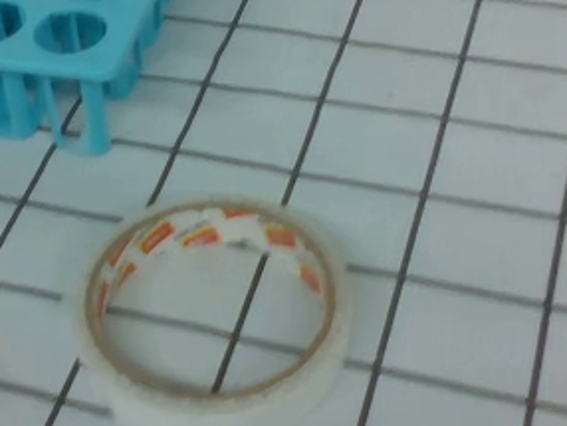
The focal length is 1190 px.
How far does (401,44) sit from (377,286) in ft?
0.43

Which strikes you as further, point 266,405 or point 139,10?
point 139,10

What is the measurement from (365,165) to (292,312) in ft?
0.25

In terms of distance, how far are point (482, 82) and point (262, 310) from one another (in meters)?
0.15

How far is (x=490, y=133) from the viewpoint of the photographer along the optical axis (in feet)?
1.57

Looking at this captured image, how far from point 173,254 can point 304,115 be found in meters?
0.09

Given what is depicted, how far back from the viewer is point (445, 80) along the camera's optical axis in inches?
19.66

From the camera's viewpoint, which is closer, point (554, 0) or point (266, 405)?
point (266, 405)

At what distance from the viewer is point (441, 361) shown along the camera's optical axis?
0.41 metres

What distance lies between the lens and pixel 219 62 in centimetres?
50.6

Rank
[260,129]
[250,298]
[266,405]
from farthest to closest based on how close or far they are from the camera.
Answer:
1. [260,129]
2. [250,298]
3. [266,405]

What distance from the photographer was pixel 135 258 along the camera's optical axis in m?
0.43

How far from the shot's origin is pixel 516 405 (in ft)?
1.30

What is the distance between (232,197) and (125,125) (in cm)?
7.4

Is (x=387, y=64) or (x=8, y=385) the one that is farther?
(x=387, y=64)

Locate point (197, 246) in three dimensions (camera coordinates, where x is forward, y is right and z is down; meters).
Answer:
(0.438, -0.031, 0.012)

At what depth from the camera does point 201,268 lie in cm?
43.1

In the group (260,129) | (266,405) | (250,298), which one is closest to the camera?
(266,405)

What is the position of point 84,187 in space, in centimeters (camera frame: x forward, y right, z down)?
(45.8, -7.7, -1.0)

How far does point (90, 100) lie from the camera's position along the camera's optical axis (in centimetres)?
45.3

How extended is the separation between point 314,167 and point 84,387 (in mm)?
130

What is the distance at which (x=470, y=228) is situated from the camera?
1.467 feet

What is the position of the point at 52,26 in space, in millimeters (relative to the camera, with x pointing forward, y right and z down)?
(458, -89, -73)
